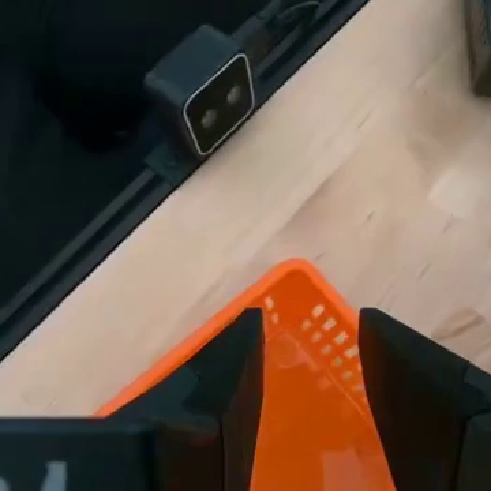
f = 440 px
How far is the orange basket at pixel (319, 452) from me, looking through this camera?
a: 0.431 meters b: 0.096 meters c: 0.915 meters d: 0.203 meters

d

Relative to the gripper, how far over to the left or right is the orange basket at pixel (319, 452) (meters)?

0.010 meters right

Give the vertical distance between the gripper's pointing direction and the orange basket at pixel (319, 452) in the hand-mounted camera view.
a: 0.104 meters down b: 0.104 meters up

a

